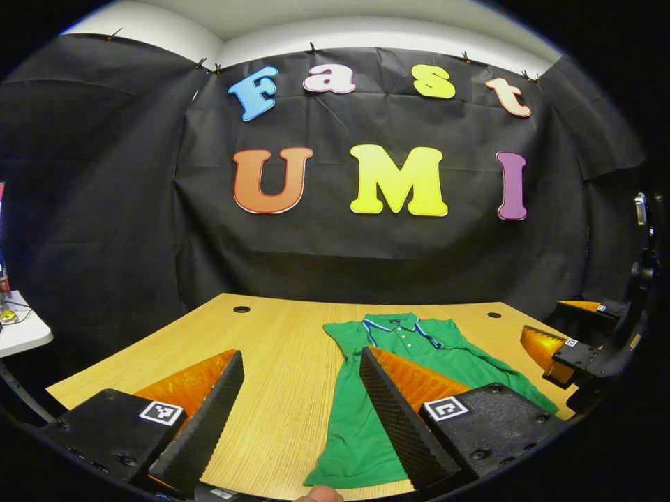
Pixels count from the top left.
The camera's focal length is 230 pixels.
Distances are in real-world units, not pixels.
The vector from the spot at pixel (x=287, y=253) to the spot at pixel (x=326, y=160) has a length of 39 centimetres.
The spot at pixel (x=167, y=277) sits 65 centimetres from the camera.
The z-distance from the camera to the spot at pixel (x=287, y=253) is 72 centimetres.
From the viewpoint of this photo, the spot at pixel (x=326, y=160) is 71 centimetres away.
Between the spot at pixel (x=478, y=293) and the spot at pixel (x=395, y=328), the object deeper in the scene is the spot at pixel (x=478, y=293).
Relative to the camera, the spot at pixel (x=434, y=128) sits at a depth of 66 centimetres.
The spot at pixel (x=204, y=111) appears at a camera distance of 63 centimetres.
